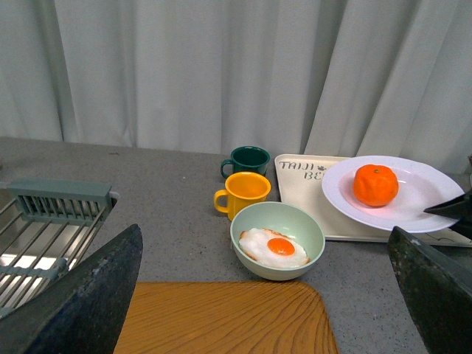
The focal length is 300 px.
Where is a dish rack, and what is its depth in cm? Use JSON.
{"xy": [52, 221], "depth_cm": 58.5}
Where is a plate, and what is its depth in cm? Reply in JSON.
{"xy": [420, 189], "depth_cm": 55.1}
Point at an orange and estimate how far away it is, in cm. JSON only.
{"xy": [375, 184], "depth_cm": 50.7}
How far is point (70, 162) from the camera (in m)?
0.661
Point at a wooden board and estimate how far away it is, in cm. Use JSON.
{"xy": [220, 317], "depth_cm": 35.2}
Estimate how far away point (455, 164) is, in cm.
69.1
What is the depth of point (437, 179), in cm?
54.0
